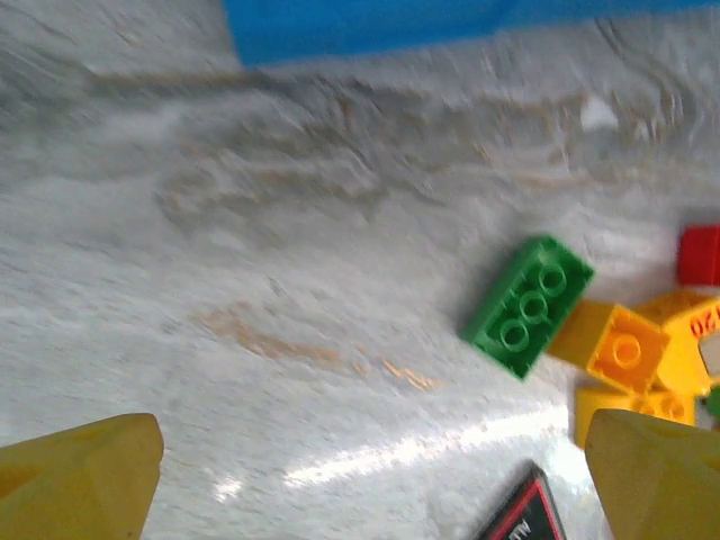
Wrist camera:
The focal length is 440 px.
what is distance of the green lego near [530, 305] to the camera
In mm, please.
roughly 209 mm
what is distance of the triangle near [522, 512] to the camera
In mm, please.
roughly 222 mm
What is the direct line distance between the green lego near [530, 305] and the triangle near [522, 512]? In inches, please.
roughly 4.2 in
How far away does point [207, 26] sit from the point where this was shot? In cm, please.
roughly 20.5 cm
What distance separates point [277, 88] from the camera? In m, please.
roughly 0.209 m
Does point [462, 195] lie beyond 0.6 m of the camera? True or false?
false
